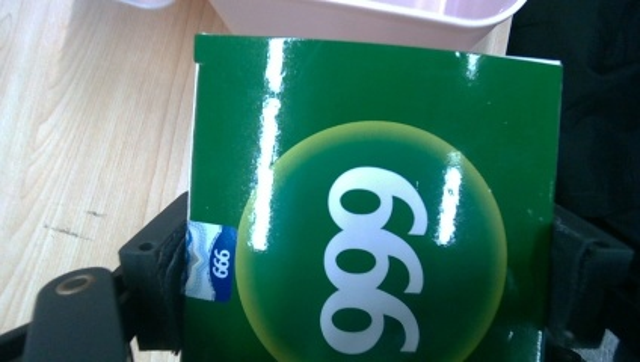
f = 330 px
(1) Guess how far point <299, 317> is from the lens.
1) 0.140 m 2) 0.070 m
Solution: 2
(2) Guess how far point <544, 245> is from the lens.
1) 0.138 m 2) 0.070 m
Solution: 2
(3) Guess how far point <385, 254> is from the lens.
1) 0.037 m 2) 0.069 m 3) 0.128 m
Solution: 2
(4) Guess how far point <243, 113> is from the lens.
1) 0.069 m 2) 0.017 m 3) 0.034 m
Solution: 1
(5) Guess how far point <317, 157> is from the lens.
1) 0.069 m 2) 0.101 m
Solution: 1
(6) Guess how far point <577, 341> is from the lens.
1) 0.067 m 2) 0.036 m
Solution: 1
